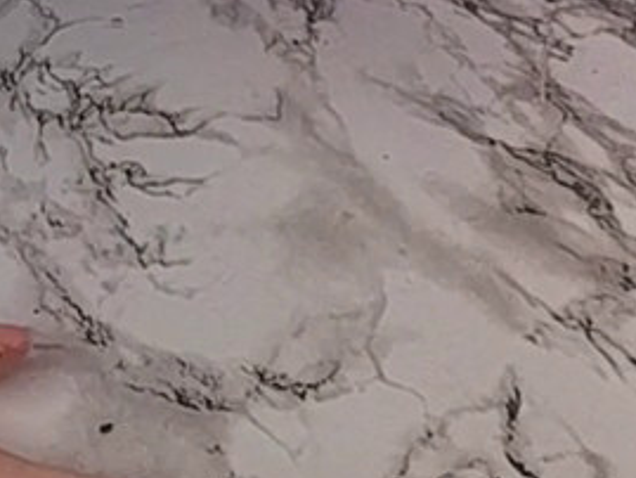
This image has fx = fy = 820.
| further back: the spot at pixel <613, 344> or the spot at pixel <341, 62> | spot at pixel <341, 62> |
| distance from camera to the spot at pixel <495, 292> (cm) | 19.8 |
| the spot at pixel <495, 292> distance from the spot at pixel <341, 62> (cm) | 10.9 |
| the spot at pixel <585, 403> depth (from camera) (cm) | 17.4 |
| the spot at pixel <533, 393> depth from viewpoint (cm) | 17.7 |
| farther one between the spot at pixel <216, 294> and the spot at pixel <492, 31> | spot at pixel <492, 31> |
